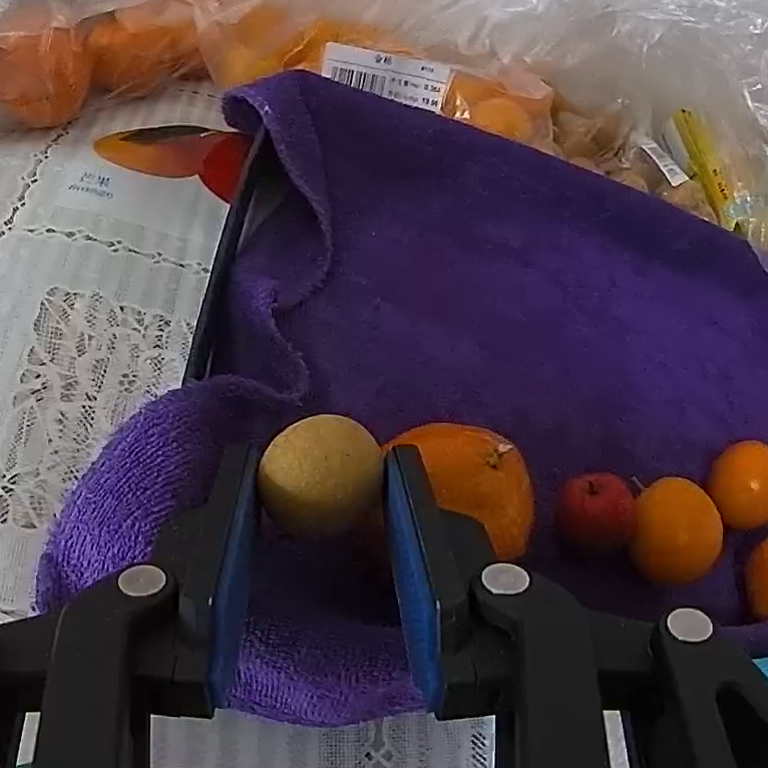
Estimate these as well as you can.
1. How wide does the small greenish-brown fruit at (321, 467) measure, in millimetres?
Probably around 22 millimetres.
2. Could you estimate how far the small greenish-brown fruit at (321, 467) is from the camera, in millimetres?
About 107 millimetres from the camera.
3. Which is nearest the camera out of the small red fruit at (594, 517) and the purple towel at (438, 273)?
The small red fruit is closer to the camera.
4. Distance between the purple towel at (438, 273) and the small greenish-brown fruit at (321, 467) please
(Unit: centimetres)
~13.6 centimetres
